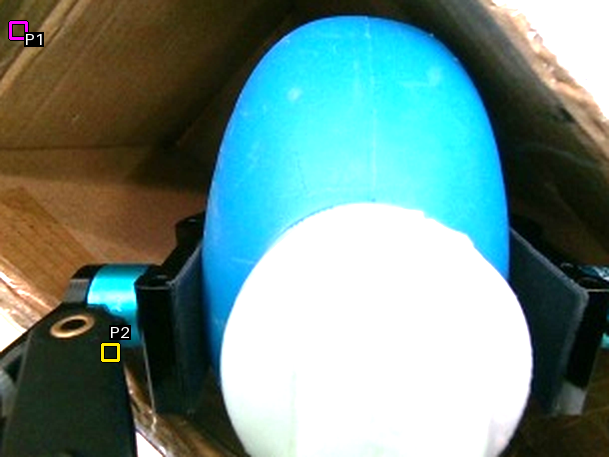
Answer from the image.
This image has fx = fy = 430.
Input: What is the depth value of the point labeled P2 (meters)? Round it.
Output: Roughly 0.06 meters
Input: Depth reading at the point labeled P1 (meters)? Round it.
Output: Roughly 0.09 meters
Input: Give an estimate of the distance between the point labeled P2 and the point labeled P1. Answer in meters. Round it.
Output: Roughly 0.07 meters
